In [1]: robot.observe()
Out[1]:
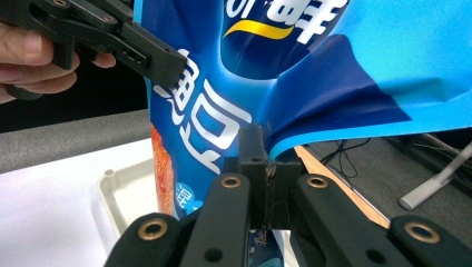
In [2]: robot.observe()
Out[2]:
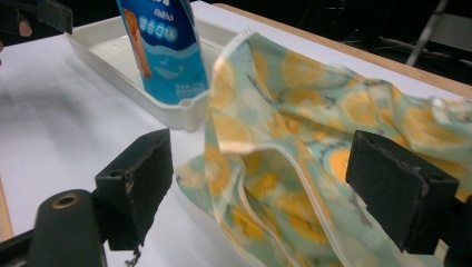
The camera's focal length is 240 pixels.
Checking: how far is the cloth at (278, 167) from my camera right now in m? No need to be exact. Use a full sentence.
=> The camera sees the cloth at (278, 167) at a depth of 0.21 meters.
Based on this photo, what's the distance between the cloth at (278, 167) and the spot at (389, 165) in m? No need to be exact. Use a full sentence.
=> A straight line from the cloth at (278, 167) to the spot at (389, 165) would be 0.14 meters long.
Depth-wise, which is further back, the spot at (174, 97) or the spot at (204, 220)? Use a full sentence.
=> Comparing how far the spot at (174, 97) and the spot at (204, 220) are from the camera, the farther is the spot at (174, 97).
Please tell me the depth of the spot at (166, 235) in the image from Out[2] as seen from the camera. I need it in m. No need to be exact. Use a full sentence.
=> The range from the camera to the spot at (166, 235) in the image from Out[2] is 0.20 meters.
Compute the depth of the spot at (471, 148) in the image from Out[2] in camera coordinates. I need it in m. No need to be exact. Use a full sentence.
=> The camera is separated from the spot at (471, 148) in the image from Out[2] by 0.19 meters.
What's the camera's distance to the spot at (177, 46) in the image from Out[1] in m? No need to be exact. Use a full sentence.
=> Along the camera's viewing axis, the spot at (177, 46) in the image from Out[1] is 0.13 meters out.
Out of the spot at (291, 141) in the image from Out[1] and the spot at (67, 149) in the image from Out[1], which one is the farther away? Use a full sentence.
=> Of the two, the spot at (291, 141) in the image from Out[1] and the spot at (67, 149) in the image from Out[1], the farther is the spot at (67, 149) in the image from Out[1].
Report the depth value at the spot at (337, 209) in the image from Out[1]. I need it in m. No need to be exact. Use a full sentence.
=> The camera sees the spot at (337, 209) in the image from Out[1] at a depth of 0.06 meters.
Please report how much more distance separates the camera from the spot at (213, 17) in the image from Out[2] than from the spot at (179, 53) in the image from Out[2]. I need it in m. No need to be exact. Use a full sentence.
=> Measured from the camera, the spot at (213, 17) in the image from Out[2] sits behind the spot at (179, 53) in the image from Out[2] by 0.31 meters.
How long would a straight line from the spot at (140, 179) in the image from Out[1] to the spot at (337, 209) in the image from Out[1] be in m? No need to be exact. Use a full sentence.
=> The estimated distance from the spot at (337, 209) in the image from Out[1] to the spot at (140, 179) in the image from Out[1] is 0.42 meters.
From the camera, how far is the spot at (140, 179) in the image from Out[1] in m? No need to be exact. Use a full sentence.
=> From the lens, the spot at (140, 179) in the image from Out[1] is about 0.43 meters away.
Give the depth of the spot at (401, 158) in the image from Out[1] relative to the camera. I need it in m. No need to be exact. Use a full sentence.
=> The depth of the spot at (401, 158) in the image from Out[1] is 1.62 meters.
